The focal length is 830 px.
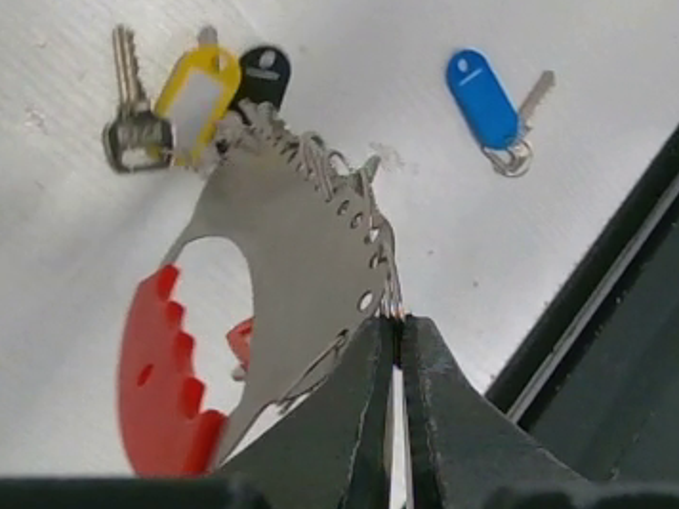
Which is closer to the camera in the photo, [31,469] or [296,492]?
[296,492]

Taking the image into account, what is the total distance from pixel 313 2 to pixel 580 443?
25.8 centimetres

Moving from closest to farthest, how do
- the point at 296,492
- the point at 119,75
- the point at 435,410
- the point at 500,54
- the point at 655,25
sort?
1. the point at 296,492
2. the point at 435,410
3. the point at 119,75
4. the point at 500,54
5. the point at 655,25

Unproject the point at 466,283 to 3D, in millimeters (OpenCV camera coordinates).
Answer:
(60, 13, 382)

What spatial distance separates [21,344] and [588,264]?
26.3 cm

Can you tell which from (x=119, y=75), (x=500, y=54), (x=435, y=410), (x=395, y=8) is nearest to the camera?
(x=435, y=410)

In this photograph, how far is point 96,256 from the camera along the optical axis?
1.034ft

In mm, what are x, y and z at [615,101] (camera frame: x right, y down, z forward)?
(139, -77, 404)

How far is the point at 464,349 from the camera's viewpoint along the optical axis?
1.268ft

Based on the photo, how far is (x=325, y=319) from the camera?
182 millimetres

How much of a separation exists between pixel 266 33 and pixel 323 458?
26.9 centimetres

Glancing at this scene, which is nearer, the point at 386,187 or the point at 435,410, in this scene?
the point at 435,410

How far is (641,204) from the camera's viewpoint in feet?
1.391

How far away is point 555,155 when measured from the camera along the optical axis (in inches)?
15.51

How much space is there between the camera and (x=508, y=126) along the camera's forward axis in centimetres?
37.5

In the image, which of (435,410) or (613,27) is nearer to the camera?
(435,410)

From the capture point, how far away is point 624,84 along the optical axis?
40.5 centimetres

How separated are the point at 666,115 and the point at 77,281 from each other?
0.299 metres

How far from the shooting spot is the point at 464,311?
1.259 ft

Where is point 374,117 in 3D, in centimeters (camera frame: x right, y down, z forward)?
(1.6, -5.9, 35.3)

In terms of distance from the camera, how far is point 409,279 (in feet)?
1.212

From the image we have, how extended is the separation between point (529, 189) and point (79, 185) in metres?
0.202

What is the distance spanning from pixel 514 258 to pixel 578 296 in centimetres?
4.9
